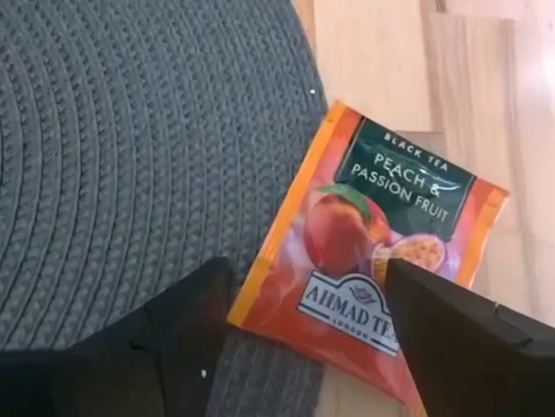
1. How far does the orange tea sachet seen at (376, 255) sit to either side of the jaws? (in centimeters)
Maybe 2.0 centimeters to the right.
